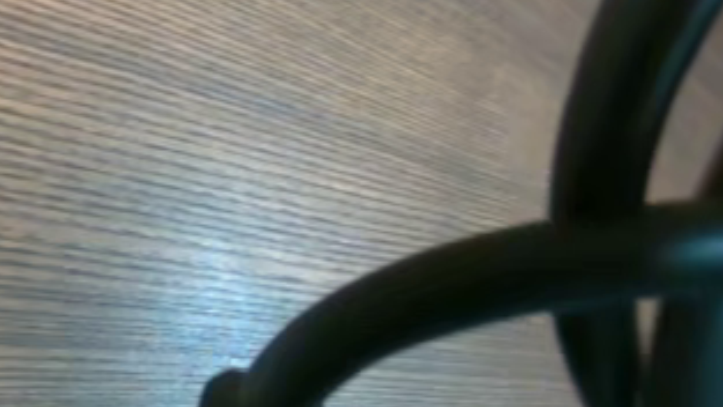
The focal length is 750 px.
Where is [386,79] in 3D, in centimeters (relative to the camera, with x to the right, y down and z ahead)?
(0.7, -4.0, 25.3)

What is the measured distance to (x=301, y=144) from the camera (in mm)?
225

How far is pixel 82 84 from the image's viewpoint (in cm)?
16.9

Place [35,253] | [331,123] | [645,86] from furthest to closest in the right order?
[331,123] > [35,253] > [645,86]

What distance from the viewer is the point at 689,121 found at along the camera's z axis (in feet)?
1.459

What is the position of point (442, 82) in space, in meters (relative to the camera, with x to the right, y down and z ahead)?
(0.027, -0.043, 0.276)

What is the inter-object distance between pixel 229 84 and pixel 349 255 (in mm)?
71

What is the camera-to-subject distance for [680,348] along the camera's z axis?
74mm

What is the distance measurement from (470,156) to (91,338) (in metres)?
0.165

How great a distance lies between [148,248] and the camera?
0.606ft

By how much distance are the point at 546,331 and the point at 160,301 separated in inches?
7.94

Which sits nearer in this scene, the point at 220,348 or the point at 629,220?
the point at 629,220

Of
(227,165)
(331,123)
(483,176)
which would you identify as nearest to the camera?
(227,165)

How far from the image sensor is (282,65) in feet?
0.714

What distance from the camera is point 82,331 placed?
17.1cm

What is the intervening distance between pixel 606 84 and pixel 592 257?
1.5 cm

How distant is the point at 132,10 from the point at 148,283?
0.224ft

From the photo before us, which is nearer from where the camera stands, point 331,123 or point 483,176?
point 331,123

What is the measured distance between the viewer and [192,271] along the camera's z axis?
196mm

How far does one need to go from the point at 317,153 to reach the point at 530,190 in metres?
0.125

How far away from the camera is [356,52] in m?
0.242

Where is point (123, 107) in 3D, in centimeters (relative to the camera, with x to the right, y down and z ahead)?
(-5.8, -2.4, 17.8)

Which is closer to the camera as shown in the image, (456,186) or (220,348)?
(220,348)
